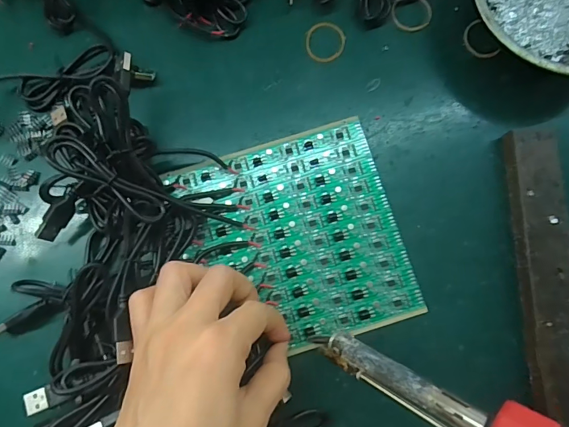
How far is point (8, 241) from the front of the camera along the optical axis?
0.28 metres

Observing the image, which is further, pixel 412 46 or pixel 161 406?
pixel 412 46

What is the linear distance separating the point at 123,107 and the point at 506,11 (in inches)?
10.77

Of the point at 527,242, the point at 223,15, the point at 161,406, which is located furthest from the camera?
the point at 223,15

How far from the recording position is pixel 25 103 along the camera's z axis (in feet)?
0.96

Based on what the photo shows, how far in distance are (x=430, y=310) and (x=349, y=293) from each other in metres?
0.06

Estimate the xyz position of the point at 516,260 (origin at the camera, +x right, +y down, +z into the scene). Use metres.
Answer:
(0.154, 0.031, 0.280)

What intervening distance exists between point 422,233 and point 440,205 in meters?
0.02

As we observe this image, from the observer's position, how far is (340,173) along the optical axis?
11.40 inches

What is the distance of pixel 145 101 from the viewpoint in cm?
29.5

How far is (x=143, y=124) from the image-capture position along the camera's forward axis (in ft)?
0.95

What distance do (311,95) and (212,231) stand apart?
0.399 feet

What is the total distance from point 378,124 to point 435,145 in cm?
4.3

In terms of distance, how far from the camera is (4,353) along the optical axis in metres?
0.27

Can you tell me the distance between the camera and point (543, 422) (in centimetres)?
18.0

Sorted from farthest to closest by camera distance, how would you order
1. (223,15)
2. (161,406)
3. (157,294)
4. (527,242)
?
(223,15)
(527,242)
(157,294)
(161,406)

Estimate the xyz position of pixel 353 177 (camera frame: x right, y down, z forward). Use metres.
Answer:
(0.048, -0.025, 0.290)

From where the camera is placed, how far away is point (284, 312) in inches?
10.86

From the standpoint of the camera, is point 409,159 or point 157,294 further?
point 409,159

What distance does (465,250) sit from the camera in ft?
0.93

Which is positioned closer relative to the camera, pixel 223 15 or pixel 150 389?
pixel 150 389

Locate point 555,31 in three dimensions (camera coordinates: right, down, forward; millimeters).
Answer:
(192, -129, 299)

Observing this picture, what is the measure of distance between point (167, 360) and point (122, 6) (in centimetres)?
26.3
